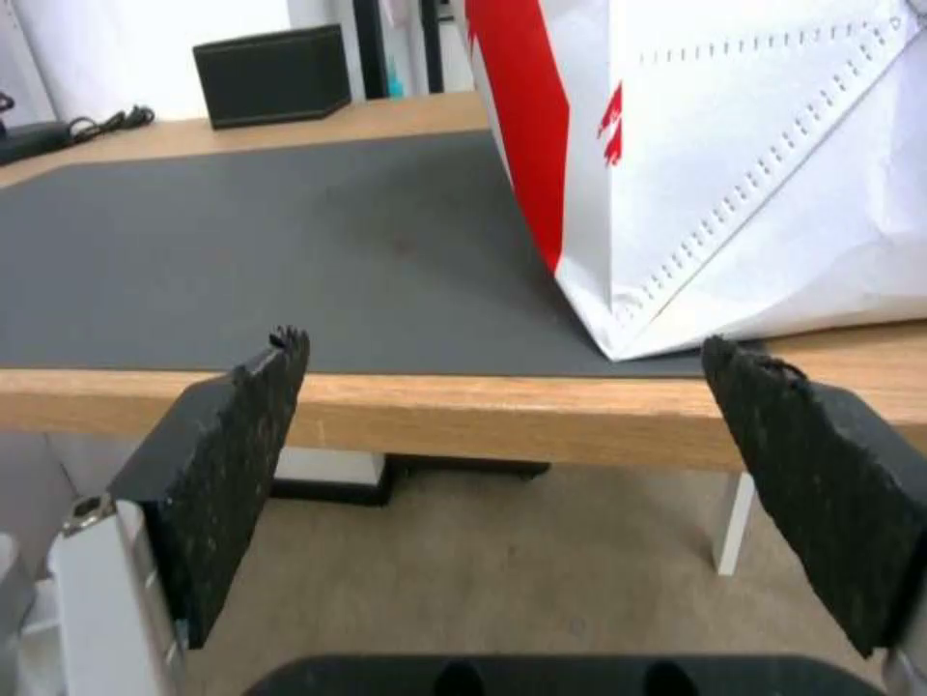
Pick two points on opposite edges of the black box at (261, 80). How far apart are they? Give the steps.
Physical size ≈ 22.5 cm
Edges: (203, 89), (345, 68)
Size in pixels = √((345 - 203)² + (89 - 68)²) = 144 px
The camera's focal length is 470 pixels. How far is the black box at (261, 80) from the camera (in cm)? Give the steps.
Depth = focal length × physical size / size in pixels = 470 × 22.5 / 144 = 73.4 cm
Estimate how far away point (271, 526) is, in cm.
123.2
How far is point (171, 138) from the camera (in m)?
0.759
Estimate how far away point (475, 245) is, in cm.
33.3
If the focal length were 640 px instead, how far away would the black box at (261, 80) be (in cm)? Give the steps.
Depth = focal length × physical size / size in pixels = 640 × 22.5 / 144 = 100.0 cm
